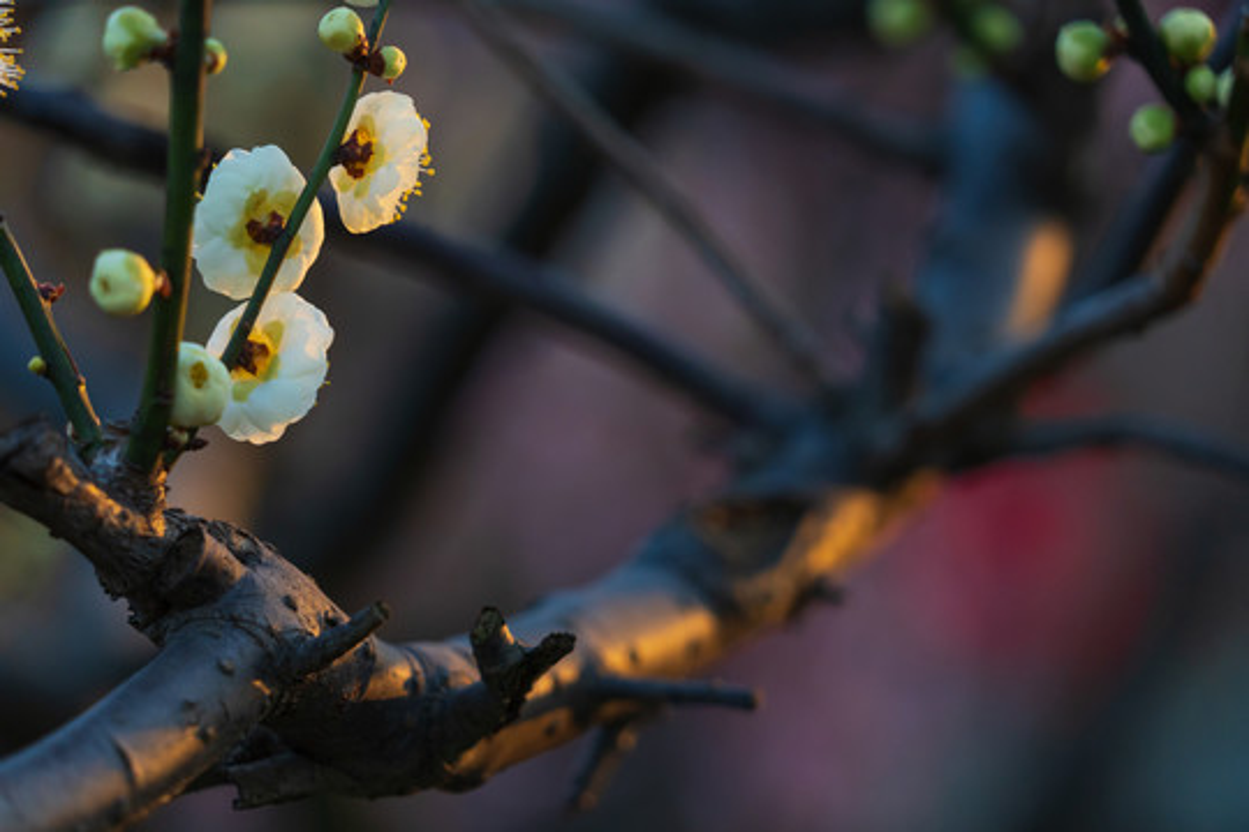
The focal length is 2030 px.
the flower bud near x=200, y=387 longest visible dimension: 0.4 inches.
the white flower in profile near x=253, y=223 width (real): 0.9 inches.
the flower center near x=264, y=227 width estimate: 0.4 inches.
